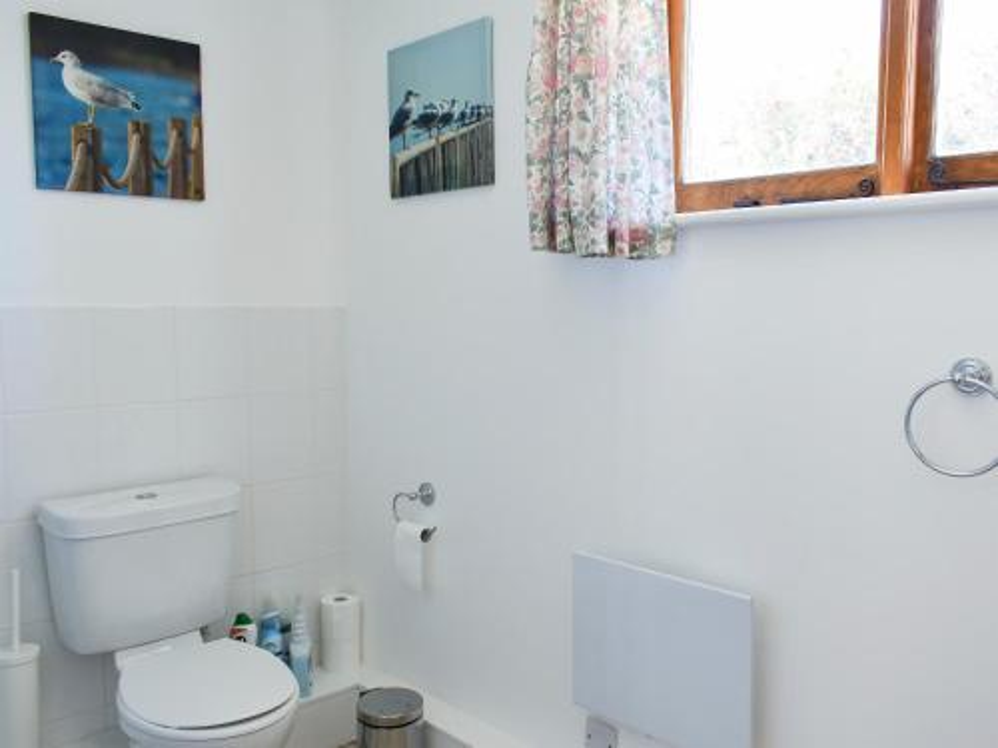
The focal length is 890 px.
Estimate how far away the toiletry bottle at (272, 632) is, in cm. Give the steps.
Endpoints: (274, 610), (274, 654)
Physical size ≈ 12.7 cm
Size in the image = 654 - 610 = 44 px
Distance from the camera = focal length × physical size / size in the image = 890 × 12.7 / 44 = 256.9 cm
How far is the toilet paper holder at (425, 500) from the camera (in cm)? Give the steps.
Endpoints: (423, 482), (423, 542)
Physical size ≈ 17.0 cm
Size in the image = 542 - 482 = 60 px
Distance from the camera = focal length × physical size / size in the image = 890 × 17.0 / 60 = 252.2 cm
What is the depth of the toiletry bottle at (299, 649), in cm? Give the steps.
Endpoints: (298, 601), (301, 697)
Physical size ≈ 27.6 cm
Size in the image = √((301 - 298)² + (697 - 601)²) = 96 px
Distance from the camera = focal length × physical size / size in the image = 890 × 27.6 / 96 = 255.9 cm
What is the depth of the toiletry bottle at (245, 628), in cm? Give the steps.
Endpoints: (243, 611), (243, 642)
Physical size ≈ 8.6 cm
Size in the image = 642 - 611 = 31 px
Distance from the camera = focal length × physical size / size in the image = 890 × 8.6 / 31 = 246.9 cm
